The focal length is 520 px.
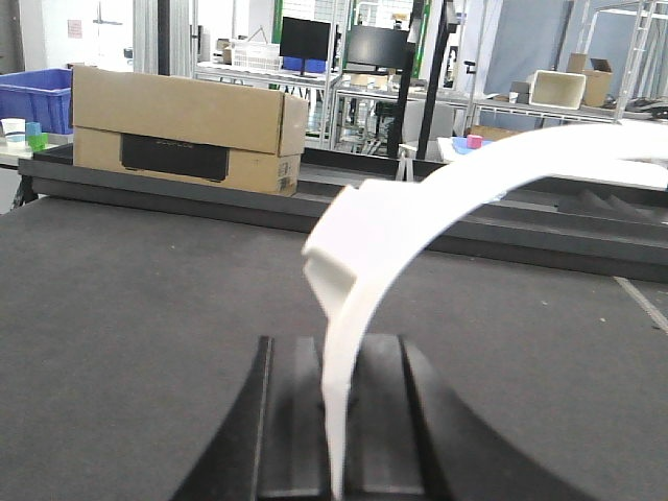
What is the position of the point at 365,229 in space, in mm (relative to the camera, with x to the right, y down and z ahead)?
(7, -1, 99)

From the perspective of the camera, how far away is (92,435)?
535 millimetres

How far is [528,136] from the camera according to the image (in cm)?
10.6

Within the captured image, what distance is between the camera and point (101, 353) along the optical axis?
2.171 feet

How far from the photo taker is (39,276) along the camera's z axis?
0.828m

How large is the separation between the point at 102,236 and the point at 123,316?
0.997 feet

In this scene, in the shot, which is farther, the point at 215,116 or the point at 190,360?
the point at 215,116

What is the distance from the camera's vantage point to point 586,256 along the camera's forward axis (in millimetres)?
1022

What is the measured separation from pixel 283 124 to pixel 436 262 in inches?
16.55

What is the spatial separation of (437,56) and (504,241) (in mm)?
1056

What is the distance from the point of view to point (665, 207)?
177.0 cm

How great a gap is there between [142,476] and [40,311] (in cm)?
35.5

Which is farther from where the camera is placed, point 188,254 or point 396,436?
point 188,254

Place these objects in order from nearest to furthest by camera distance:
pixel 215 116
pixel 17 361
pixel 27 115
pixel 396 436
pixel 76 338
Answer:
1. pixel 396 436
2. pixel 17 361
3. pixel 76 338
4. pixel 215 116
5. pixel 27 115

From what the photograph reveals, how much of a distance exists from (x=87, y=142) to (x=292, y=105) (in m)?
0.448

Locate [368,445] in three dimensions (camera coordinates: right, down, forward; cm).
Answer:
(0.6, 3.3, 8.1)

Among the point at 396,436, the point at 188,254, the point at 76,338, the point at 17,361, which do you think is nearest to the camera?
the point at 396,436

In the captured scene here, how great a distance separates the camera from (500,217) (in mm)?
1251

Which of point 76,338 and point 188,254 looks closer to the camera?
point 76,338

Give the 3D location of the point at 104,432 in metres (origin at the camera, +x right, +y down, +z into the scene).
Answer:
(-0.234, 0.206, 0.540)

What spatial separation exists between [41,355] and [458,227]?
2.406ft

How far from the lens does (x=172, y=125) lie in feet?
3.546

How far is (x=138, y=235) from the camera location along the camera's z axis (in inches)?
39.65
